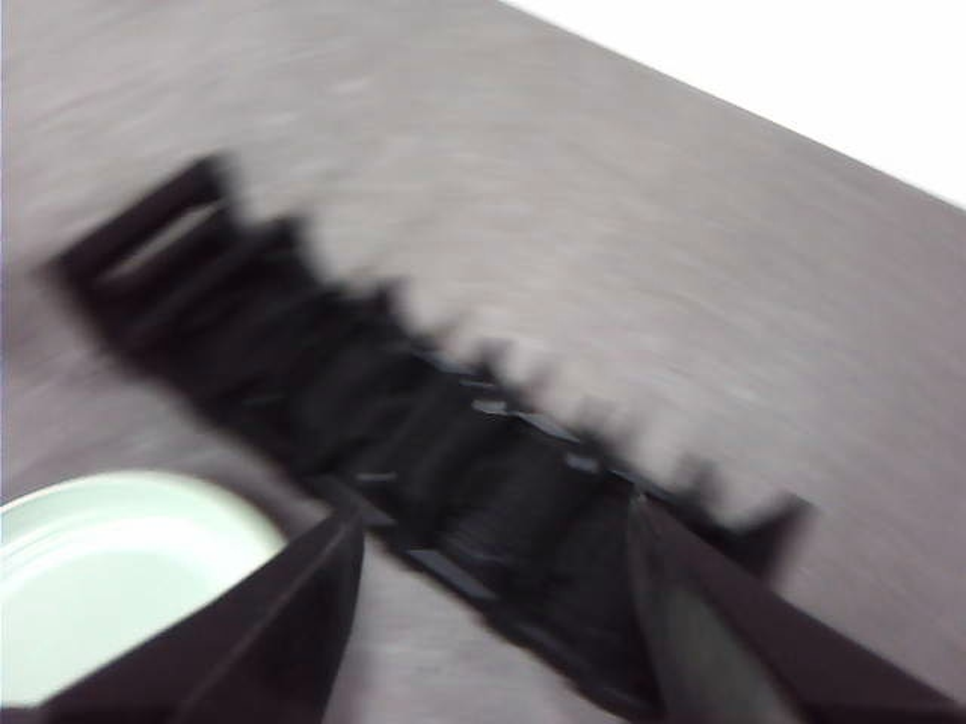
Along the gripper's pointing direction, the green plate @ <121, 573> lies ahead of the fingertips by 185mm.
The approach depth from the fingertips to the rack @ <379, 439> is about 232mm.
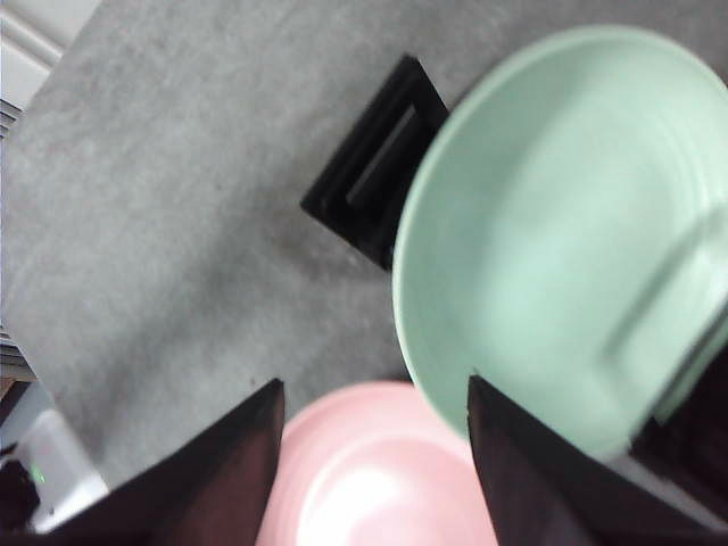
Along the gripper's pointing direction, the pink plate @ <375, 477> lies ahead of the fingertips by 160mm.
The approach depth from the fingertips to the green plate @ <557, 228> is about 140mm.
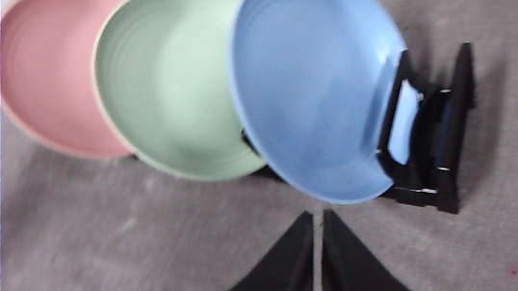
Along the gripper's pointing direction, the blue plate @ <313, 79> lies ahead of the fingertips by 248mm.
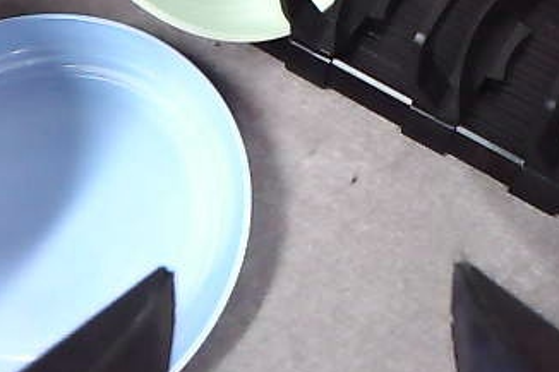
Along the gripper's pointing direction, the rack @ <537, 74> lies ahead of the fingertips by 256mm.
